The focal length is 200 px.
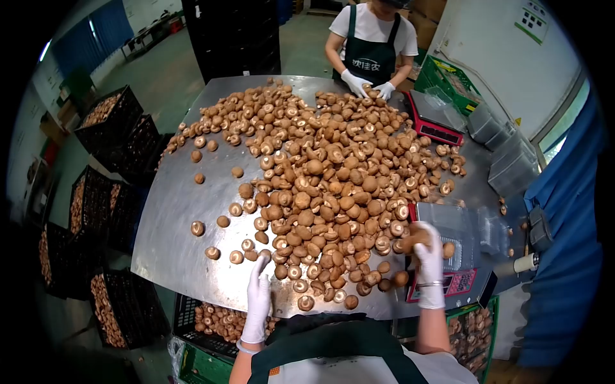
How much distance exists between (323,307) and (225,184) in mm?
527

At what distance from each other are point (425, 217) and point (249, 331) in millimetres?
554

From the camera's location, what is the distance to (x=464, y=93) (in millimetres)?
1081

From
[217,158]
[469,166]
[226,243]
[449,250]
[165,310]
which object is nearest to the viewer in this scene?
[449,250]

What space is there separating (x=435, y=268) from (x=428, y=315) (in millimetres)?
110

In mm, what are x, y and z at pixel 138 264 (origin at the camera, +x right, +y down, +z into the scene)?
(-649, 258, 512)

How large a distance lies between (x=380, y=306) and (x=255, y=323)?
0.38 metres

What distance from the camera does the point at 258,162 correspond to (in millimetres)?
712

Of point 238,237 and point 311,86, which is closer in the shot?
point 238,237

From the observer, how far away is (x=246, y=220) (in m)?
0.61

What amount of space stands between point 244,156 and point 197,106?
1.842 ft

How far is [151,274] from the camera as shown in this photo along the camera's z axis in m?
0.51

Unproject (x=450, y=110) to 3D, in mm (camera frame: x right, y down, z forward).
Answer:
(762, -464, 785)

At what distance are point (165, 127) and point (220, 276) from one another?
93.15 inches

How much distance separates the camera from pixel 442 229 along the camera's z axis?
474mm

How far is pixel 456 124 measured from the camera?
2.427 feet

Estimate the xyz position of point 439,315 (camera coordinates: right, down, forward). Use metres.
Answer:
(0.284, 0.257, 0.300)

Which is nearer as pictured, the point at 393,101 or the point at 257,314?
the point at 257,314

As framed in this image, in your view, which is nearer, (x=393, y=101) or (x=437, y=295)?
(x=437, y=295)

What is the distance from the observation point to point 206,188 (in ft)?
2.15

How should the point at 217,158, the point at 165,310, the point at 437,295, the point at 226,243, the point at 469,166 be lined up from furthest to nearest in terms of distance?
the point at 165,310 → the point at 469,166 → the point at 217,158 → the point at 226,243 → the point at 437,295

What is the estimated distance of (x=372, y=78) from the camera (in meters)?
0.83

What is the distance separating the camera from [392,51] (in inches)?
28.12
